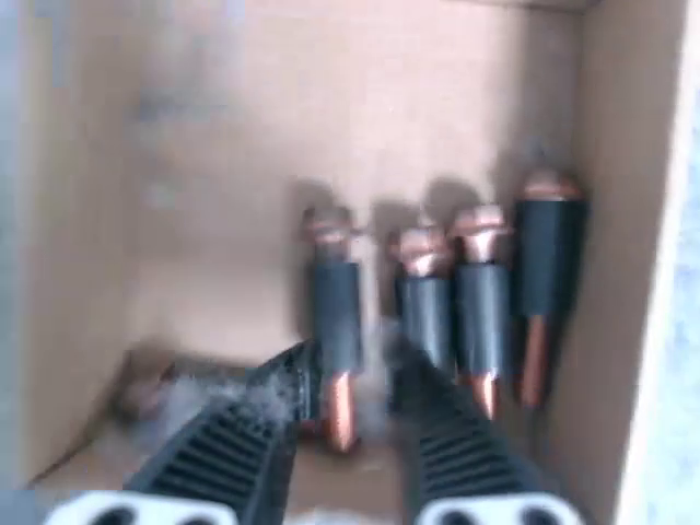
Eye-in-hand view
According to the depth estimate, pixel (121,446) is 15 centimetres from the camera.
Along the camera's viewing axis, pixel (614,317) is 13 centimetres out.
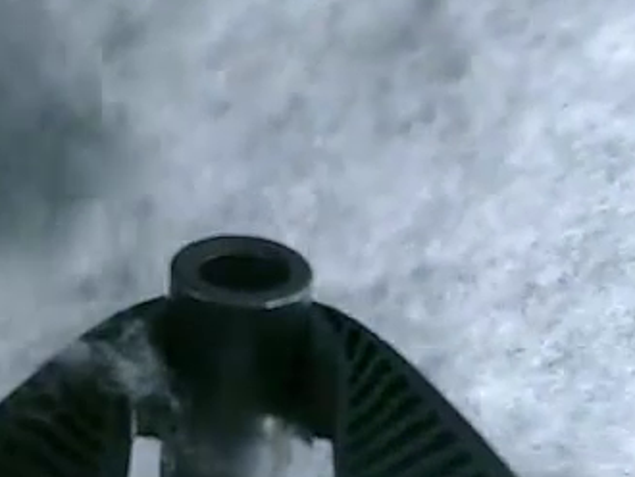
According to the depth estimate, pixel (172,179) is 15 centimetres from the camera.
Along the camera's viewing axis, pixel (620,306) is 19 centimetres out.
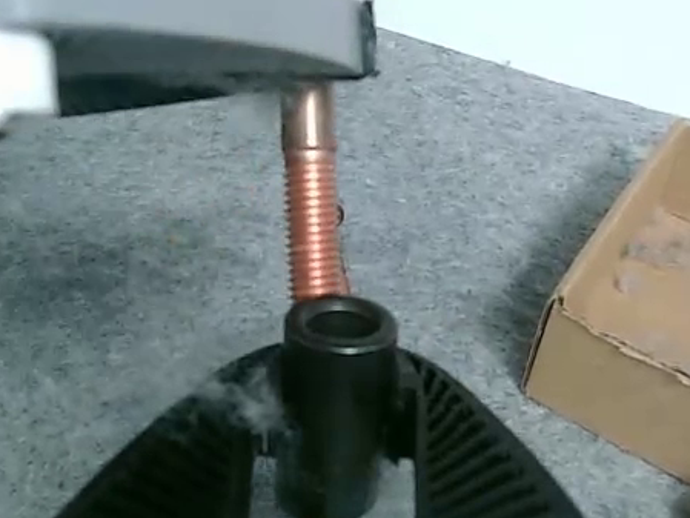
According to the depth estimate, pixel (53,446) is 24 centimetres from the camera.
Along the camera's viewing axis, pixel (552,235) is 34 centimetres out.
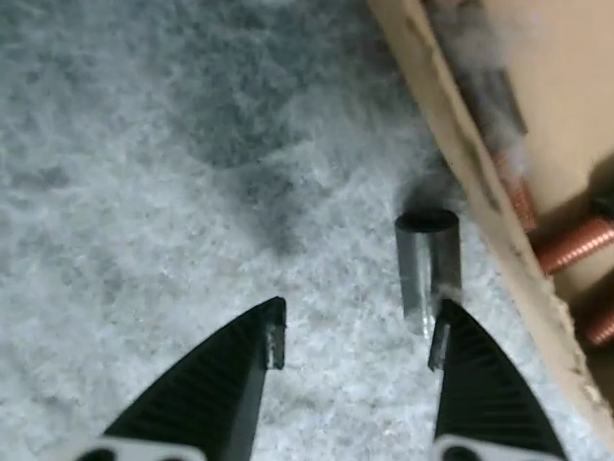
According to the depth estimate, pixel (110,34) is 11 centimetres from the camera.
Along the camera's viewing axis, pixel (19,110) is 12 centimetres out.
